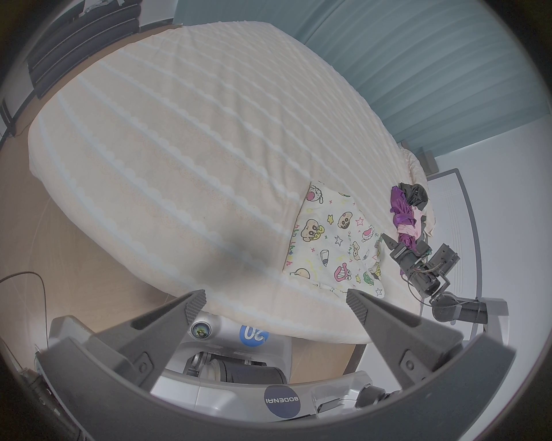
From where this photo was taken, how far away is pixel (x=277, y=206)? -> 28.4 cm
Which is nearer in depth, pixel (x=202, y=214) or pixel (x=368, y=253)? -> pixel (x=202, y=214)
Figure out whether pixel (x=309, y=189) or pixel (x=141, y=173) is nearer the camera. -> pixel (x=141, y=173)
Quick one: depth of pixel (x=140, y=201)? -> 17.3 cm
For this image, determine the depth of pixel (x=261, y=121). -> 30.7 cm
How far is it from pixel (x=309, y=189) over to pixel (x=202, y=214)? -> 22.6 cm
